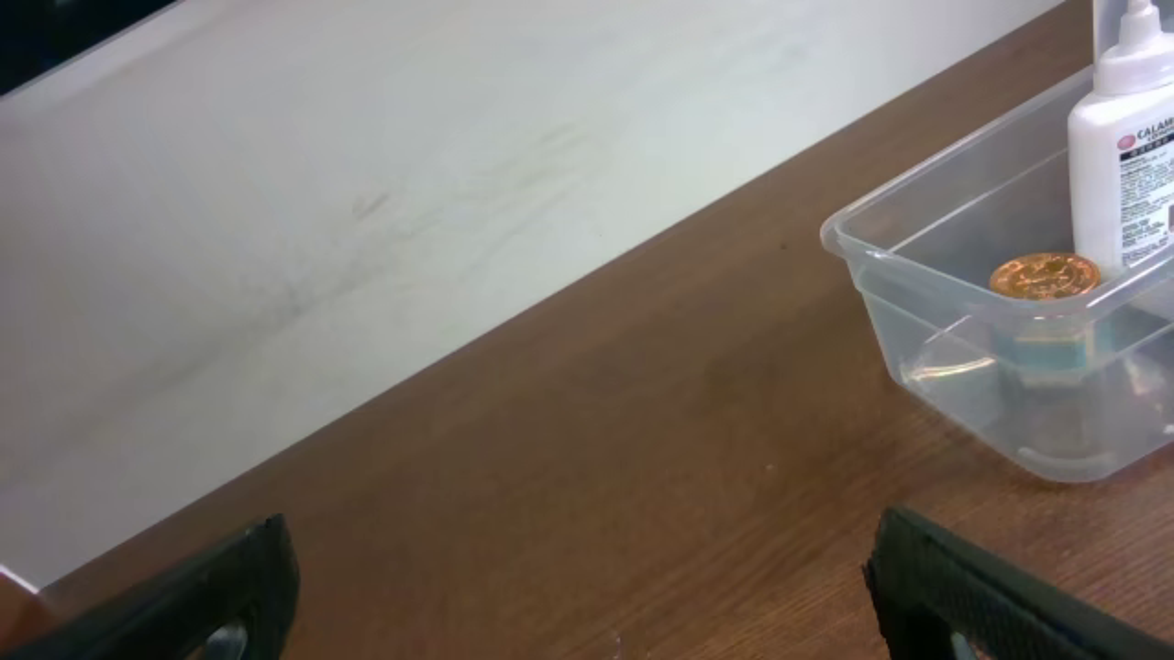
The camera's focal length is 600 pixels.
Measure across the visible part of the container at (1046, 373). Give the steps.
Actual size ≈ 16.1 cm
Edge pixels: (952, 146), (1117, 468)
Apparent size = √((1117 - 952)² + (468 - 146)²) = 362 px
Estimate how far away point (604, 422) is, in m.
0.417
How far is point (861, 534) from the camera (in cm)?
26.5
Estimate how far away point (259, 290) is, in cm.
57.1
